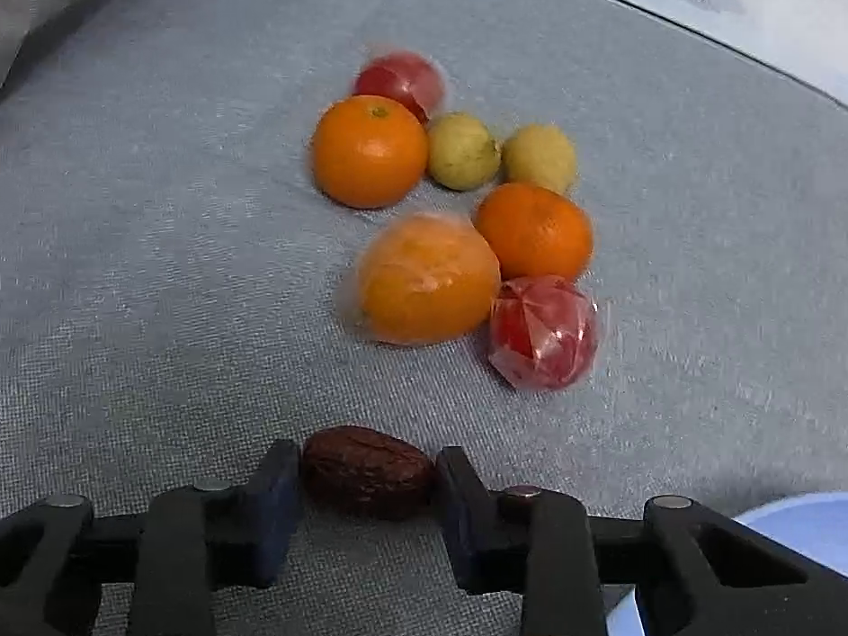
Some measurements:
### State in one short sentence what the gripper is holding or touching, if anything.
The gripper is holding a wrinkled, dark reddish-brown dried fruit that looks like a date.

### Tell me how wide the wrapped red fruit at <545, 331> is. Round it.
About 3 centimeters across.

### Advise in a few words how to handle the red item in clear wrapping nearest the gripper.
Grip gently, avoid tearing the wrapping.

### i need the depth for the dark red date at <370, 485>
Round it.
I'd estimate 16 centimeters.

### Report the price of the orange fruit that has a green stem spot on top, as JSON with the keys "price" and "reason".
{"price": null, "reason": "The price can't be told from the photo."}

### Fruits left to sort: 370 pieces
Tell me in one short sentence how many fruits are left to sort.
There are 370 pieces of fruit left to sort.

